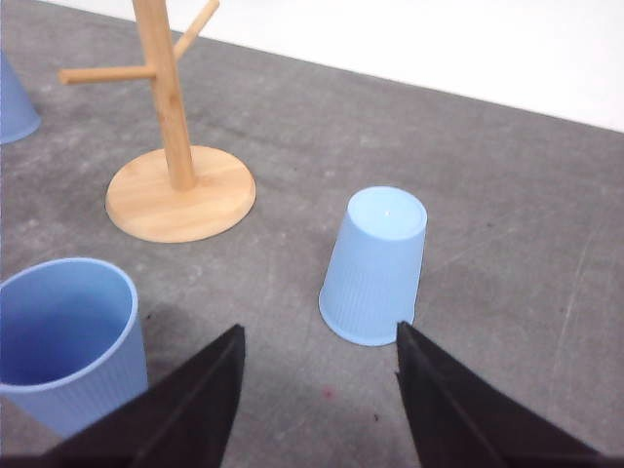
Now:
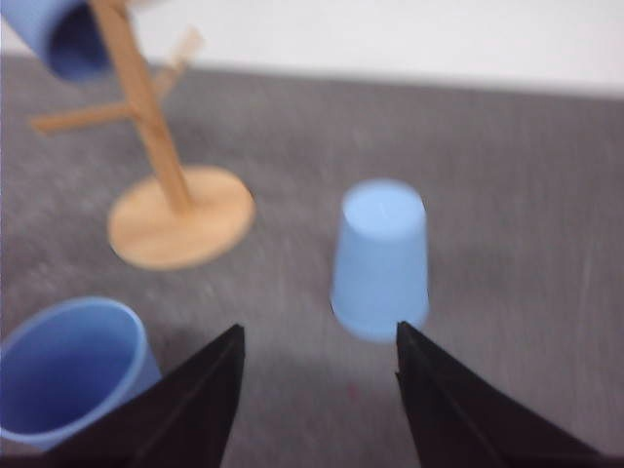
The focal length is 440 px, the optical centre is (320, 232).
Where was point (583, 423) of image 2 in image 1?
hidden
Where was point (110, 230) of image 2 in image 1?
[106, 195]
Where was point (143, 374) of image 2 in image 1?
[129, 347]
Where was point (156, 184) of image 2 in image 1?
[161, 154]
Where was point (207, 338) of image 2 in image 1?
[191, 318]
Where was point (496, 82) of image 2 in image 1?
[507, 105]
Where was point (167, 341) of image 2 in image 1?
[149, 315]
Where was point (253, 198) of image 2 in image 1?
[254, 183]
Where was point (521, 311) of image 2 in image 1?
[502, 334]
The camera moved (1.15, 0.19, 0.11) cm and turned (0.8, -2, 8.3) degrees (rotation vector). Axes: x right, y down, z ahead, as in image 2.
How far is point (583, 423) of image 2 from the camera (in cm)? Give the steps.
Same point in image 1: hidden, so can't triangulate
Depth ≈ 29.8 cm
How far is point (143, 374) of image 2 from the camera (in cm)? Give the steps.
Same point in image 1: (129, 347)
Lens distortion: small
With the camera's turn undone = (129, 347) rotated by (-0.8, 2, -8.3) degrees = (165, 377)
Parallax in x = 165 - 143 = 22 px
Pixels from centre = 165 - 320 = -155 px
Depth = (focal length · move right - pixels from centre · move ahead) / parallax = (440 · 1.15 - (-155) · 0.11) / 22 = (506 - (-17.05)) / 22 = 523.05 / 22 = 23.8 cm
